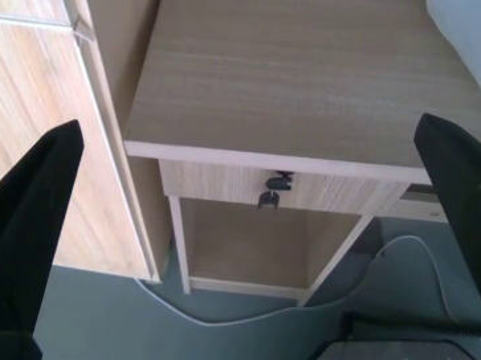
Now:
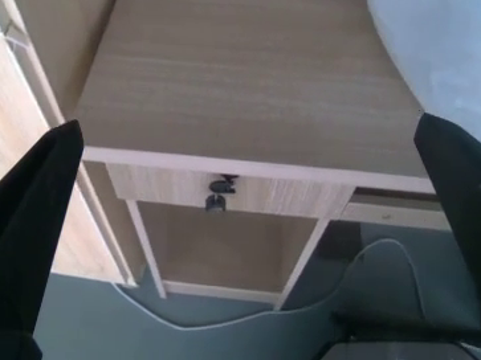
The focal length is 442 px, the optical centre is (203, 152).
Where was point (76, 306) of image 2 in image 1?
[100, 302]
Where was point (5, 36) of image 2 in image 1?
[74, 31]
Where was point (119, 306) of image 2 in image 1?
[142, 302]
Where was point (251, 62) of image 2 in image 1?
[303, 59]
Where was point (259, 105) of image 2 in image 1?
[315, 102]
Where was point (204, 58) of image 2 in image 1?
[256, 55]
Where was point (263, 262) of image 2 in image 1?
[288, 259]
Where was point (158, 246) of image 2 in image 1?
[188, 243]
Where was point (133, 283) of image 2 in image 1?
[157, 280]
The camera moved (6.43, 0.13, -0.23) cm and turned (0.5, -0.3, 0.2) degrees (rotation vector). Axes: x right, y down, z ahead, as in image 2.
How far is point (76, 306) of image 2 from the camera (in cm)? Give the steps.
Same point in image 1: (100, 302)
Lens distortion: small
With the camera's turn undone = (100, 302) rotated by (-0.5, 0.3, -0.2) degrees = (103, 306)
Disparity in x = 103 - 76 = 27 px
Pixels from centre = 103 - 203 = -100 px
Depth = (focal length * move right - pixels from centre * move ahead) / disparity = (442 * 6.43 - (-100) * (-0.23)) / 27 = (2842.06 - 23) / 27 = 2819.06 / 27 = 104.4 cm
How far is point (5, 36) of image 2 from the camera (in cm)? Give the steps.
Same point in image 1: (74, 31)
Lens distortion: small
With the camera's turn undone = (74, 31) rotated by (-0.5, 0.3, -0.2) degrees = (76, 36)
Disparity in x = 76 - 5 = 71 px
Pixels from centre = 76 - 203 = -127 px
Depth = (focal length * move right - pixels from centre * move ahead) / disparity = (442 * 6.43 - (-127) * (-0.23)) / 71 = (2842.06 - 29.21) / 71 = 2812.85 / 71 = 39.6 cm
